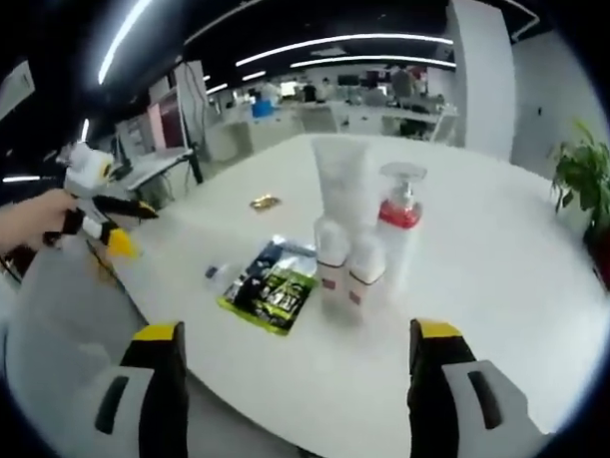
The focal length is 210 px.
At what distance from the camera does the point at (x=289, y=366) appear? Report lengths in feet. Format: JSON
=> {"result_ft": 0.6}
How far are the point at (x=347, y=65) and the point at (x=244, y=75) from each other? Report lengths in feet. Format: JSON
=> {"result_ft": 7.6}
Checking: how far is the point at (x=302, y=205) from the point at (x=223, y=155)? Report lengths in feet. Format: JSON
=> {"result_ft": 11.3}
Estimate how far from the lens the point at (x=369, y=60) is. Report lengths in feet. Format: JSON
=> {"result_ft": 10.5}
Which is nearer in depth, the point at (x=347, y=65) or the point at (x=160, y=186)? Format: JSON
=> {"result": "point at (x=160, y=186)"}
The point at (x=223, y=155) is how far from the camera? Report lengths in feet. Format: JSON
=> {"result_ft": 11.0}
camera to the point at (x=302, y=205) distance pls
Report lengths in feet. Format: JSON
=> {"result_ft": 1.6}
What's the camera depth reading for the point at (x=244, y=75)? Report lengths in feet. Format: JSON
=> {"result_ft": 12.3}
